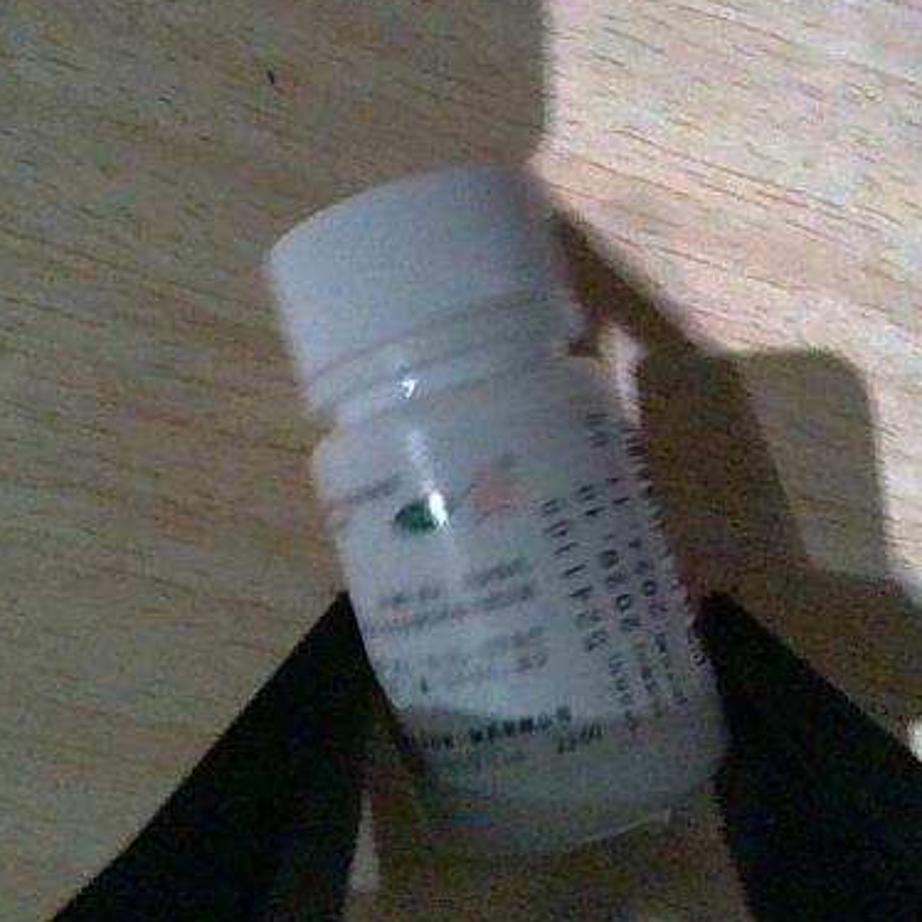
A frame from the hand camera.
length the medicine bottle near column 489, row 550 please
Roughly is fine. 6 centimetres
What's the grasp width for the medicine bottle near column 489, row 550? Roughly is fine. 3 centimetres
